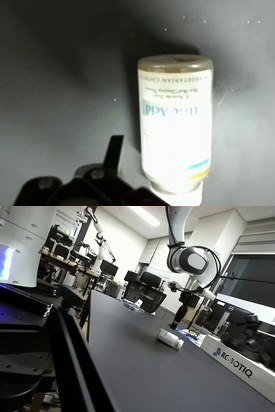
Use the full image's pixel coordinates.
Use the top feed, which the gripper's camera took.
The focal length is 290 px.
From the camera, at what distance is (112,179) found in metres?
0.11

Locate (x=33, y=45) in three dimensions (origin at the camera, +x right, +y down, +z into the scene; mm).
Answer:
(-75, -41, 216)

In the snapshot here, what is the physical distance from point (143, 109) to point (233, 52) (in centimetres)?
8.7

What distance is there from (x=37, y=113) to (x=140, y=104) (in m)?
0.09

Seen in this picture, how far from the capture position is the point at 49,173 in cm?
24.5

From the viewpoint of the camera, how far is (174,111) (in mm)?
180

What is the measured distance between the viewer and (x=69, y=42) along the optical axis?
216 millimetres

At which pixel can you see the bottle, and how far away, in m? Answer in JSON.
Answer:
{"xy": [176, 123], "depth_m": 0.182}

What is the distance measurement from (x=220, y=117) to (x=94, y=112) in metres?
0.10

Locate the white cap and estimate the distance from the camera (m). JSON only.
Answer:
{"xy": [187, 199], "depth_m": 0.205}

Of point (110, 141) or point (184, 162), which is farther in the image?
point (184, 162)

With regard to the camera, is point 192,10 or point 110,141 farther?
point 192,10

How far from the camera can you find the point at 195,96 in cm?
17.9

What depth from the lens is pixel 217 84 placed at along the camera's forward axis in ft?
0.75

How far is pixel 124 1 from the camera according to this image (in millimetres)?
210

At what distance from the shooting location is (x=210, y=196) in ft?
0.84

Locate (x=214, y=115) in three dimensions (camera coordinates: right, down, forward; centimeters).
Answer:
(6.3, 1.0, 23.6)

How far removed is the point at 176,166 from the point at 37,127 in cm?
11.5

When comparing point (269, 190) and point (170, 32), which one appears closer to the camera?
point (170, 32)
